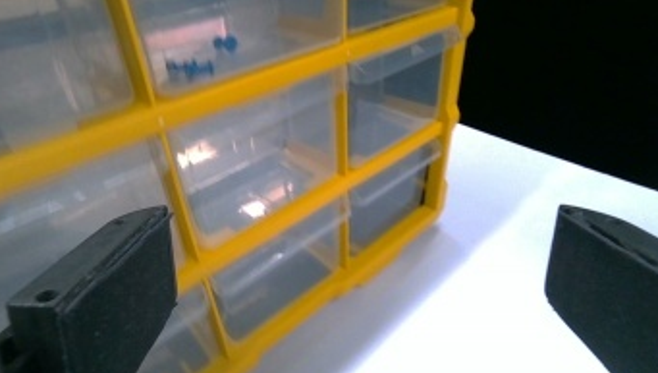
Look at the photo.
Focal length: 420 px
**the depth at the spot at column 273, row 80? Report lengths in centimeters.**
21.9 centimeters.

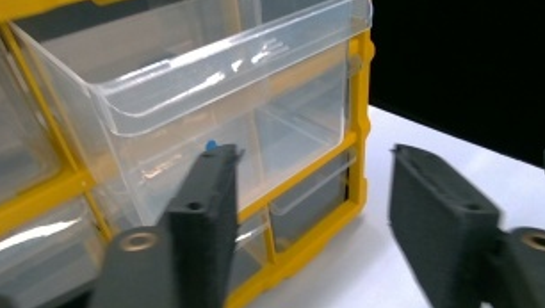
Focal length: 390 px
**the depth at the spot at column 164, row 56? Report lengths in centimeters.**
19.0 centimeters.

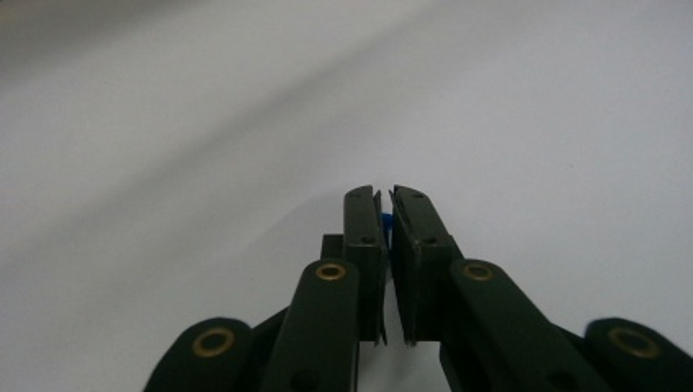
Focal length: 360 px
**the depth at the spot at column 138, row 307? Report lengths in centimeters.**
10.2 centimeters.

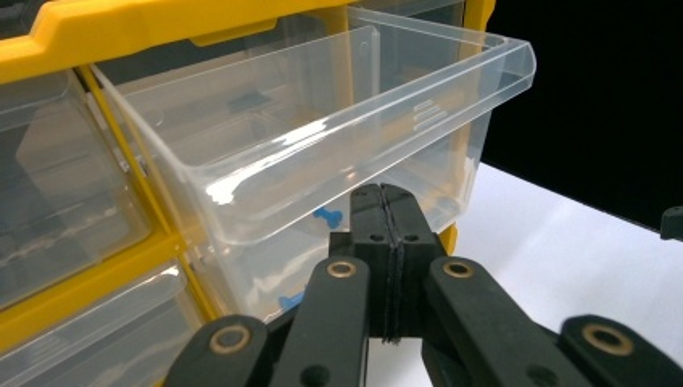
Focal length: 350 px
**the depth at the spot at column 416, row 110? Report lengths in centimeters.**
9.1 centimeters.

